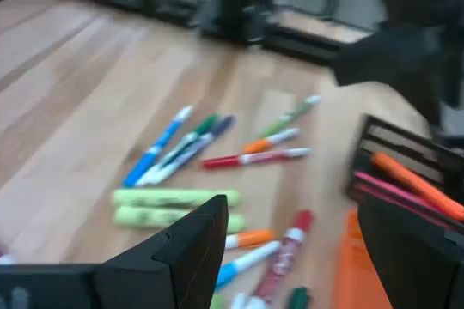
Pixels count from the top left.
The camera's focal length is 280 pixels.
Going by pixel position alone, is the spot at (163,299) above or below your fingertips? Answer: In the 2D image, the spot at (163,299) is below the fingertips.
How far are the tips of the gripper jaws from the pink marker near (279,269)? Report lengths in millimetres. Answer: Looks like 165 millimetres.
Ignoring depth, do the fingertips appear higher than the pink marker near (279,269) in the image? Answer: Yes.
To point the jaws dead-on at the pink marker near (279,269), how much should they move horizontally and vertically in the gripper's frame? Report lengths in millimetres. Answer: Shift 1 millimetre right and 129 millimetres down.
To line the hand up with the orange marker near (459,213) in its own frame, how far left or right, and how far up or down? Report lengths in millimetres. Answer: You'd move 202 millimetres right and 112 millimetres down.
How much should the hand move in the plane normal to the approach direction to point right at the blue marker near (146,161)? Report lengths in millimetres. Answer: The gripper should go 141 millimetres left and 57 millimetres down.
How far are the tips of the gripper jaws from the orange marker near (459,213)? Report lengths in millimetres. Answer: Looks like 286 millimetres.
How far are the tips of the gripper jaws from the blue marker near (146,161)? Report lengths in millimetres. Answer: Looks like 240 millimetres.
